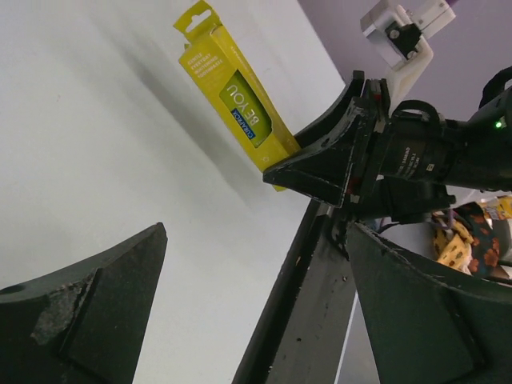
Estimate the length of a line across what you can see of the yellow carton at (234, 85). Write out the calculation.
Real size ≈ 4.5 cm
Edges: (209, 101), (253, 73)
Size in pixels = √((253 - 209)² + (101 - 73)²) = 52 px
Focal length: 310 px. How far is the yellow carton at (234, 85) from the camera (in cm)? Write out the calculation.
Depth = focal length · real size / size in pixels = 310 · 4.5 / 52 = 26.8 cm
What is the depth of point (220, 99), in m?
0.28
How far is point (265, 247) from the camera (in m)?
0.38
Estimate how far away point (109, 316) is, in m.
0.10
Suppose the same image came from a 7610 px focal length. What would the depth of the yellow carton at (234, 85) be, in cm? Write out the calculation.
Depth = focal length · real size / size in pixels = 7610 · 4.5 / 52 = 658.6 cm
